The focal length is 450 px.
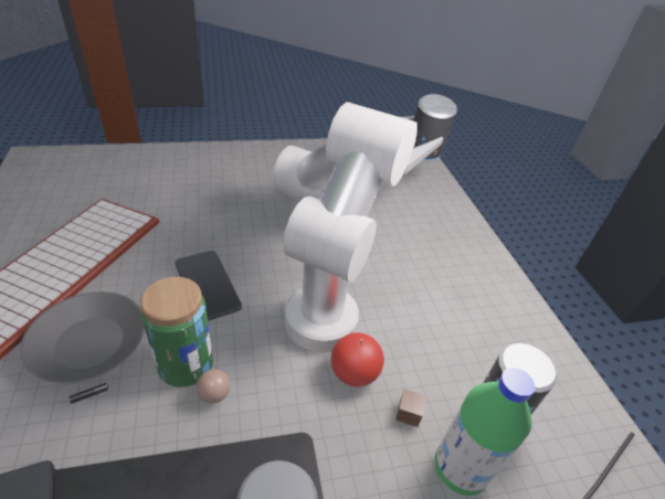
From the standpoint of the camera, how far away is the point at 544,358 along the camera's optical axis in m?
0.534

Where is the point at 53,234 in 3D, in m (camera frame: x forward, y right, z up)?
(0.770, -0.479, 0.026)

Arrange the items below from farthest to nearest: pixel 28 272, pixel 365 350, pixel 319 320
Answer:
1. pixel 28 272
2. pixel 319 320
3. pixel 365 350

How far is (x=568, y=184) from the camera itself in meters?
2.375

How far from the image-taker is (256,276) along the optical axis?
76.0cm

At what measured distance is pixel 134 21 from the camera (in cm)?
230.8

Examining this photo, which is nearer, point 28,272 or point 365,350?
point 365,350

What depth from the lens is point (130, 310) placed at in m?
0.659

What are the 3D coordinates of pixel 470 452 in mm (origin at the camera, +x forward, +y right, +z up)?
(471, 143, -211)

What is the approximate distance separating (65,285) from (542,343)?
0.741 metres

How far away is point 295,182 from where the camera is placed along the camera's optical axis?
0.747 metres

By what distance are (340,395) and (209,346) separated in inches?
7.37

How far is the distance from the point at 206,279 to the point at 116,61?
4.624 feet

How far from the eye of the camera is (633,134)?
226.8 cm

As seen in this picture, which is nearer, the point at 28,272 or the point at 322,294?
the point at 322,294

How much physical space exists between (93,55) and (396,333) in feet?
5.449

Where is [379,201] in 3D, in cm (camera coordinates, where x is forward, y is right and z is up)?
(95.6, 9.9, 10.1)

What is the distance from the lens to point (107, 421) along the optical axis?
551 mm

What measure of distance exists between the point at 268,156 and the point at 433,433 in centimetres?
71.2

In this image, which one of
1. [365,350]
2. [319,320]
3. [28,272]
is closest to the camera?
[365,350]

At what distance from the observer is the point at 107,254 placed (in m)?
0.745

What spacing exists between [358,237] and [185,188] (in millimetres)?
530

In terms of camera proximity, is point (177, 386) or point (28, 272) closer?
point (177, 386)
